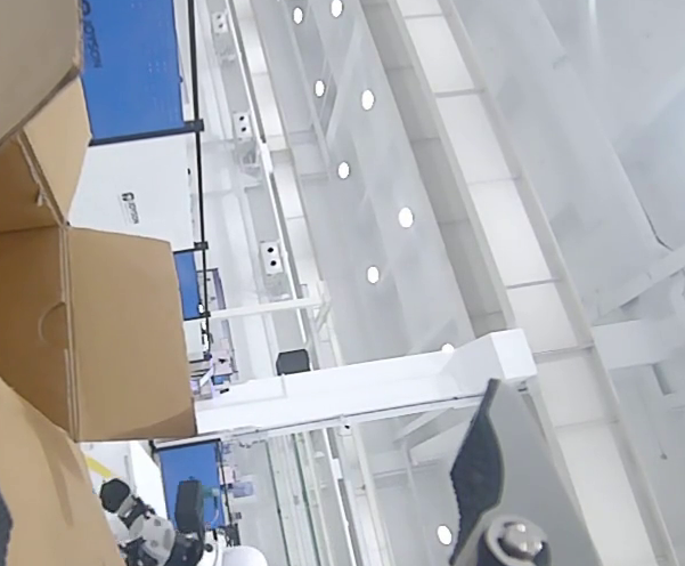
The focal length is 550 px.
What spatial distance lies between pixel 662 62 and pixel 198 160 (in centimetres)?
349.8

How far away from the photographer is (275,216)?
6984 mm

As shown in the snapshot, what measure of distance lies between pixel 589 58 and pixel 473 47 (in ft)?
3.857

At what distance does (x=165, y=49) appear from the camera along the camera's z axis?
9.027ft

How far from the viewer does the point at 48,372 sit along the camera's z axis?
44.9 cm

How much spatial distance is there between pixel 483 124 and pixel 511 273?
147.7cm

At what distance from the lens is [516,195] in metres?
5.652

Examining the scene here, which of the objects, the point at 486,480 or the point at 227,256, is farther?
the point at 227,256

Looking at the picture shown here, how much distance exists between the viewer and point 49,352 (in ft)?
1.503

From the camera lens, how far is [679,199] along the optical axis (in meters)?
4.697

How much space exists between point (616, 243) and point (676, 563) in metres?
2.611

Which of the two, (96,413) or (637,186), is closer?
(96,413)

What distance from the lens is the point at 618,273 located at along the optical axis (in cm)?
508.5

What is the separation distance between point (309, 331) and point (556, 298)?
9.176ft

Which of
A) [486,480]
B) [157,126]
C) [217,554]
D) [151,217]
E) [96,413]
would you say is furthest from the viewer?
[151,217]

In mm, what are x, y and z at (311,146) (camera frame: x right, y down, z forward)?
(-414, -1731, 7352)

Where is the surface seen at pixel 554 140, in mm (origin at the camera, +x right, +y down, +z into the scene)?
(1798, -1211, 5424)

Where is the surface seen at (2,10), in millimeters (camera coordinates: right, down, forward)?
(-115, -95, 176)

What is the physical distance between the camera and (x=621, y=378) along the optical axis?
16.876 feet

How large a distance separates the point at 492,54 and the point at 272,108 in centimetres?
271.4

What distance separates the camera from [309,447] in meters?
7.107

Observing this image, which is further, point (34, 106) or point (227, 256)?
point (227, 256)

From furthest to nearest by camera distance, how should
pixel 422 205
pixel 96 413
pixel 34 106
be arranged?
pixel 422 205 → pixel 96 413 → pixel 34 106
